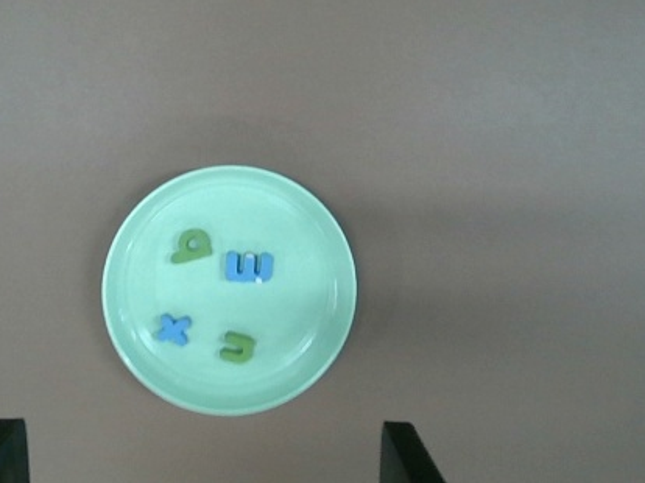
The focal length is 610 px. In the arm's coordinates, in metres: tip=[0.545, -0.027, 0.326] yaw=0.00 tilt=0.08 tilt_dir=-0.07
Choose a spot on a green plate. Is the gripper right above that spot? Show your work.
Green plate: at (231, 290)
Spot straight below the gripper: (197, 267)
Offset right in the image ~ 0.027 m
Offset up in the image ~ -0.020 m
Image right, in the arm's axes = (cos(yaw), sin(yaw)) = (cos(0.00), sin(0.00)) = (1.000, 0.000)
Image up, in the arm's axes = (-sin(yaw), cos(yaw)) = (0.000, 1.000)
Move = offset right * image right + offset up * image up = 0.027 * (1.000, 0.000) + (-0.020) * (0.000, 1.000) = (0.027, -0.020) m
New position = tip + move = (0.545, -0.027) + (0.027, -0.020) = (0.572, -0.047) m
Length of the move = sqrt(0.027**2 + (-0.020)**2) = 0.034 m
Lined up (within 0.02 m)? 0.034 >= 0.02, so no
